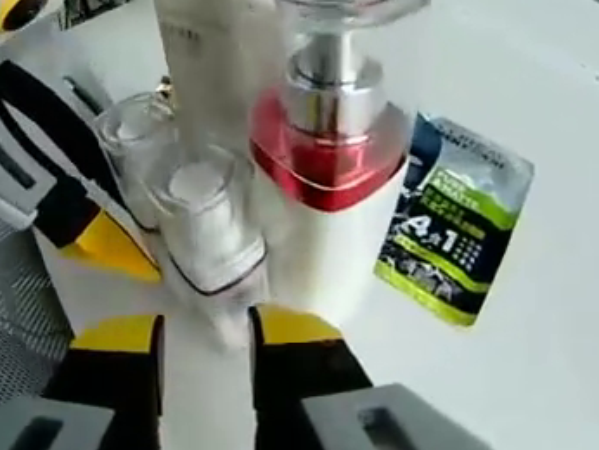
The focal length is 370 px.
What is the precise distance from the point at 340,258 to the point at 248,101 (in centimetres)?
5.5

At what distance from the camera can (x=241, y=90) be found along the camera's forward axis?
0.097 m

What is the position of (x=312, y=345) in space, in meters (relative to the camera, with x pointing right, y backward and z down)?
(0.005, -0.093, 0.032)

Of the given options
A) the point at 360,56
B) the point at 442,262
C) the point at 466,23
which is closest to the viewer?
the point at 360,56

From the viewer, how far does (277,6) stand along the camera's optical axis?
0.225 feet

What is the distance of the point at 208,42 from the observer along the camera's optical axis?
91mm

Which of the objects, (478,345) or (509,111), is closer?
(478,345)

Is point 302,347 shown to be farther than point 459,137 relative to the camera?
No

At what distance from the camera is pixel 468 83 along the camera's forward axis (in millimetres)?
324

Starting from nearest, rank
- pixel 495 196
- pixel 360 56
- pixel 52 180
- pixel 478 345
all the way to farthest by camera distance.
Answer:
pixel 360 56 < pixel 52 180 < pixel 478 345 < pixel 495 196

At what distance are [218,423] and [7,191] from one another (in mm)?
142

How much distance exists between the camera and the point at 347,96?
0.249 ft

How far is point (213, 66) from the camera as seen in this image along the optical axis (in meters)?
0.096

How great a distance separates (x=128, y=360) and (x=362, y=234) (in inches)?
2.83

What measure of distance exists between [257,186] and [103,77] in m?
0.356

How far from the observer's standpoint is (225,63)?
0.304 feet

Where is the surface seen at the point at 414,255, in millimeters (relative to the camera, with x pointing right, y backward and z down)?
(70, -214, 20)

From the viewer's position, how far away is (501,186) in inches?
9.57

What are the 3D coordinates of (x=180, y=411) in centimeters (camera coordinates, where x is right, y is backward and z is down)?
(-5.1, -16.0, 9.6)

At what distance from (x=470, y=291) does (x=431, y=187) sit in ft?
0.259

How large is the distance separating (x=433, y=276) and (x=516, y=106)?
218mm

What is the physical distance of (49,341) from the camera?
0.608 feet

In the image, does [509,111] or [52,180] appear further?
[509,111]
